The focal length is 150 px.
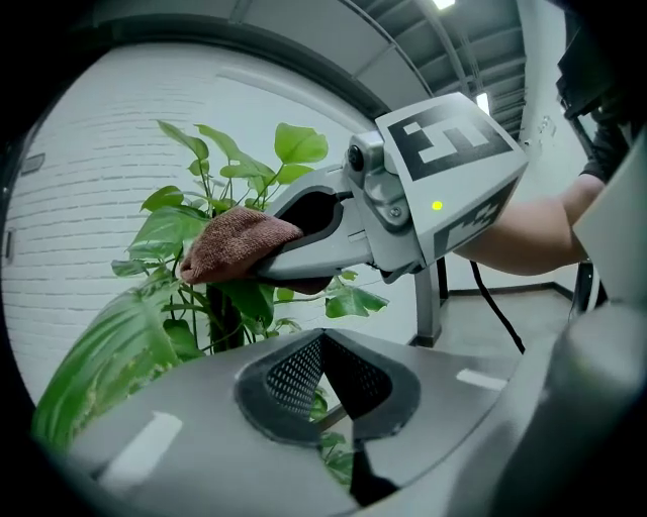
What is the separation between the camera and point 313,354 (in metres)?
0.07

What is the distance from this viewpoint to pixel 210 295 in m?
0.30

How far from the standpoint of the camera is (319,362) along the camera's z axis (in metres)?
0.08

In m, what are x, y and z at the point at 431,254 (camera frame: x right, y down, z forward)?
(0.077, -0.001, 0.097)

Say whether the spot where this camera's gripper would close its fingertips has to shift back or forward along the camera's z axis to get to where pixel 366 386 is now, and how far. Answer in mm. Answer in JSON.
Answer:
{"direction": "back", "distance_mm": 57}

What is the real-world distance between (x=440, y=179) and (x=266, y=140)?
1.11 metres

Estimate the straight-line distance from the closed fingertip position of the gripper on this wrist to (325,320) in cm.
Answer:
88.7

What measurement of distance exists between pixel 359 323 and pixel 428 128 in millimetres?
1207

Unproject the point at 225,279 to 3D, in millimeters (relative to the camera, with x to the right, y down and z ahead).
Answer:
(-86, 20, 119)

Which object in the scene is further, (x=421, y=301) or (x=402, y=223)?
(x=421, y=301)

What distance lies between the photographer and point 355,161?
0.11 m

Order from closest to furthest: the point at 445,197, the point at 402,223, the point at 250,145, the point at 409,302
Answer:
the point at 445,197 < the point at 402,223 < the point at 250,145 < the point at 409,302

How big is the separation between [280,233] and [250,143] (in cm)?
99.5

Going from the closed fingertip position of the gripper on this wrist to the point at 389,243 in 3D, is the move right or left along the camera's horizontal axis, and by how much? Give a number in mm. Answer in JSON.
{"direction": "right", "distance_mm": 39}

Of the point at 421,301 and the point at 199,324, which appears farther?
the point at 421,301

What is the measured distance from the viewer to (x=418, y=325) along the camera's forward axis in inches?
64.09

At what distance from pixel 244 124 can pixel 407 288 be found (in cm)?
208.3

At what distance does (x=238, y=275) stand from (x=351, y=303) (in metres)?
0.34

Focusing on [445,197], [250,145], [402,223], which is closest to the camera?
[445,197]

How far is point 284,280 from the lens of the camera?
14.1cm

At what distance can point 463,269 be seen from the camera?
2873mm

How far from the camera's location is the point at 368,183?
10.6 centimetres

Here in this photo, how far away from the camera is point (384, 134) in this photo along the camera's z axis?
9.4 centimetres

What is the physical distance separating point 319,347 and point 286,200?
0.416 feet

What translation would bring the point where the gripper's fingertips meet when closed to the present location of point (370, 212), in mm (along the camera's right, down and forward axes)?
(27, -87, 2)

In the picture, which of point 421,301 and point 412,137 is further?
point 421,301

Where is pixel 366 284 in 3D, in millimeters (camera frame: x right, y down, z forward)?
(337, 224, 1190)
